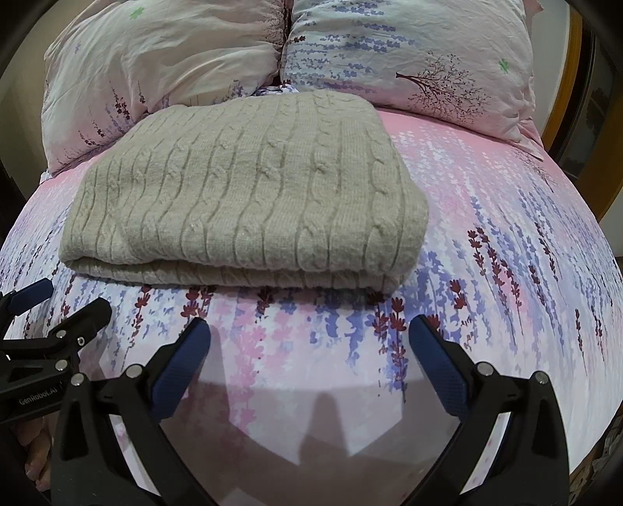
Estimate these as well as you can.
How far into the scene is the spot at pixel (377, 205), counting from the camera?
Roughly 8.9 cm
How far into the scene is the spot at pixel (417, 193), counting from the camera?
Roughly 9.0 cm
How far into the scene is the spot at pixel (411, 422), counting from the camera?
Roughly 8.1 cm
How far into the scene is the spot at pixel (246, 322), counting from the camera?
Roughly 11.3 cm
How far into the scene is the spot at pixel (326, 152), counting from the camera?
Roughly 11.0 cm
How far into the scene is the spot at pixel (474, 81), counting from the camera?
Roughly 19.5 cm
